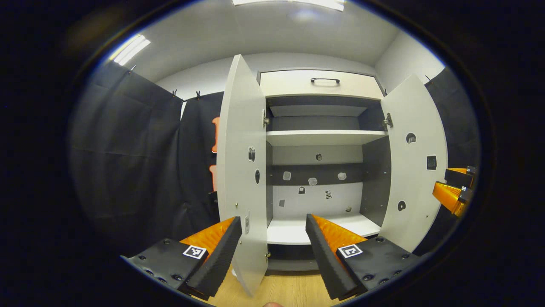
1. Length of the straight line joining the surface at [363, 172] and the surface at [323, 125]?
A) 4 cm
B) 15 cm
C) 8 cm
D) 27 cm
D
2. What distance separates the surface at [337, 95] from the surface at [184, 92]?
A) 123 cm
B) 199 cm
A
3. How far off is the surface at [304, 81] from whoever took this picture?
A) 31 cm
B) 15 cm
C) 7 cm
A
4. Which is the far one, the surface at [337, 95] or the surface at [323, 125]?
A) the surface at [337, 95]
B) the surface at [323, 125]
B
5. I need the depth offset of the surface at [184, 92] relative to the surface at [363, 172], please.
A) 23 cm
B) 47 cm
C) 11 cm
B
